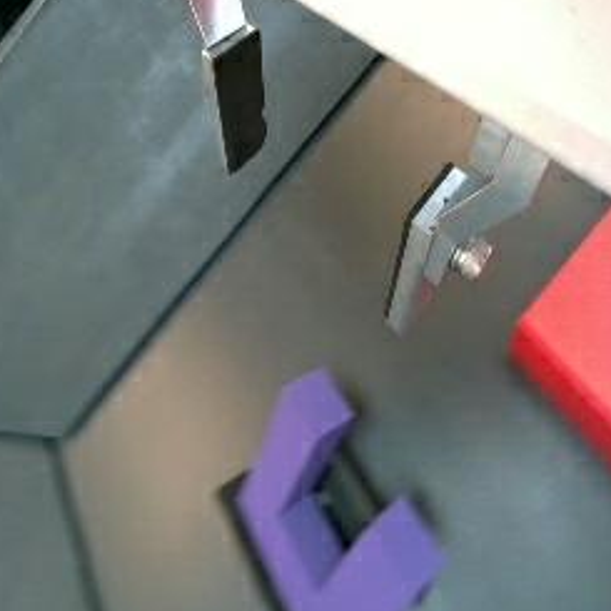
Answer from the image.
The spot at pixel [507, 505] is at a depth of 0.250 m.
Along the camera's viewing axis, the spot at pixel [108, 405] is 0.372 m out.
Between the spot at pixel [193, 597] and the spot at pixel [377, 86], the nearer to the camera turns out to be the spot at pixel [193, 597].
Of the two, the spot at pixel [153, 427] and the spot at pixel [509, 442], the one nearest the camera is the spot at pixel [509, 442].
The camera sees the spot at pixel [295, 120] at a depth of 0.358 m.
